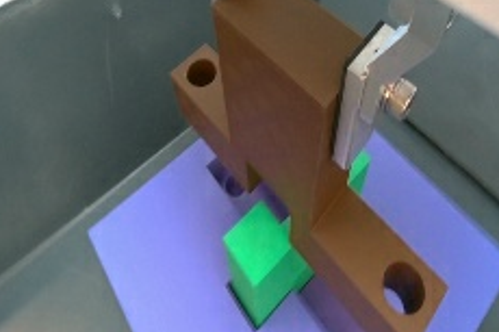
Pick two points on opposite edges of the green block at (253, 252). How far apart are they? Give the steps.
True size ~ 5.6 cm
Edge pixels: (231, 228), (288, 291)
Apparent size = sqrt((288 - 231)**2 + (291 - 228)**2) = 85 px
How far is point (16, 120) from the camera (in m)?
0.270
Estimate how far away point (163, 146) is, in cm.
36.7
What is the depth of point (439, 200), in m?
0.272
